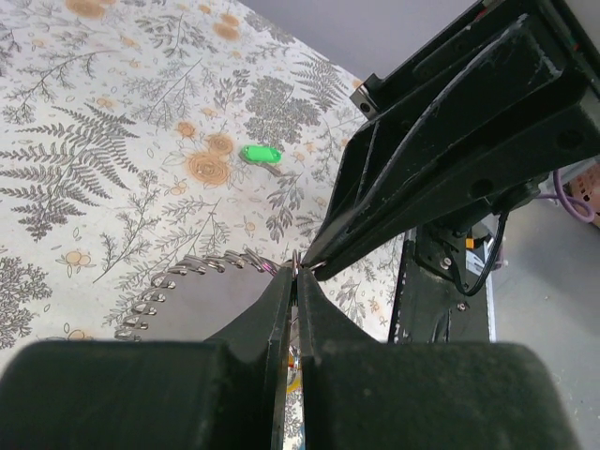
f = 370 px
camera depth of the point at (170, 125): 38 centimetres
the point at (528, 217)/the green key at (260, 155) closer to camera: The green key at (260, 155)
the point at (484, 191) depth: 14 centimetres
